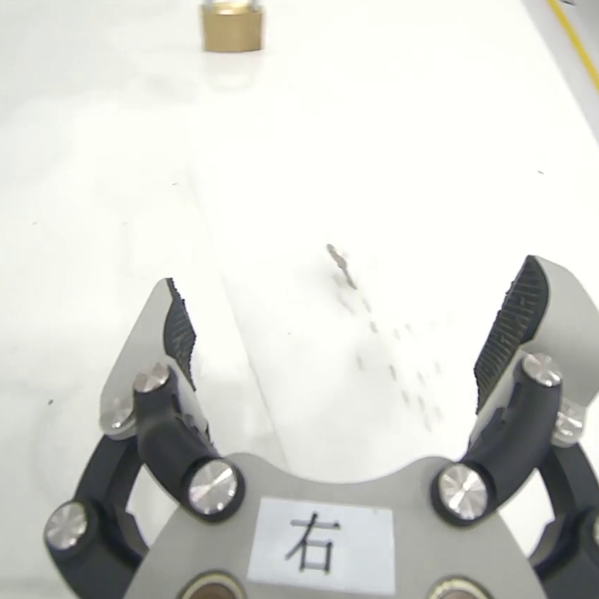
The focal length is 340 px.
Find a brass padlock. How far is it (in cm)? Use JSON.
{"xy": [232, 27], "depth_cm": 24.2}
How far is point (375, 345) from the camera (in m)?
0.210
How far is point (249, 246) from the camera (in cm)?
21.4
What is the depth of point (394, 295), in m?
0.224
